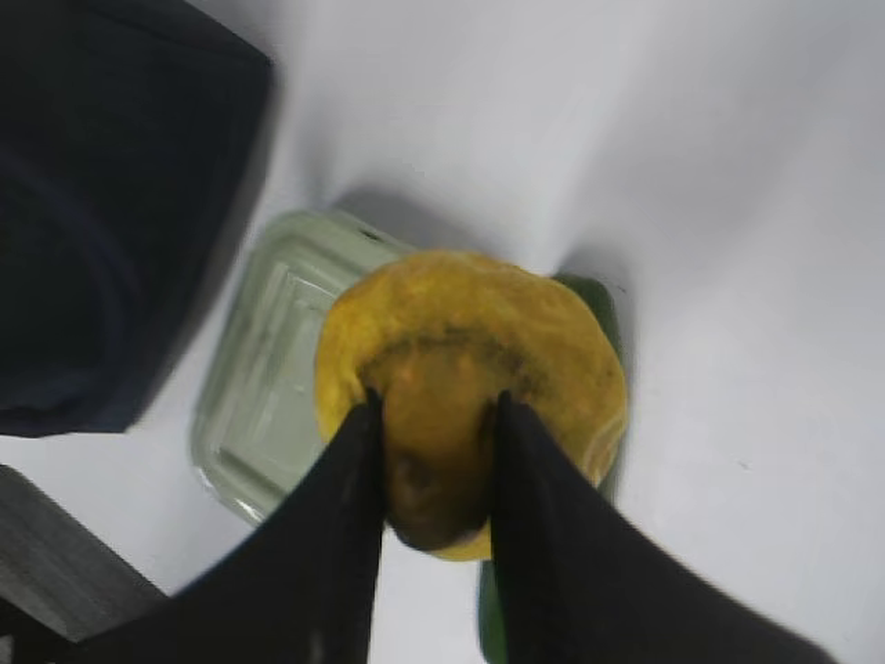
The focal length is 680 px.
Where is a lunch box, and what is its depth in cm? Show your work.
Pixel: (270, 375)
Endpoints: (218, 497), (348, 215)
Apparent size = sqrt((348 - 218)^2 + (497 - 215)^2) = 311 px
Physical size ≈ 14.4 cm
Distance = focal length * physical size / apparent size = 680 * 14.4 / 311 = 31.5 cm
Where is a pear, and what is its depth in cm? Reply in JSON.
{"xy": [553, 347], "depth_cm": 12.5}
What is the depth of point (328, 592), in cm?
6.7
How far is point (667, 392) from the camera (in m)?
0.29
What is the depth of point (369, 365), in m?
0.12
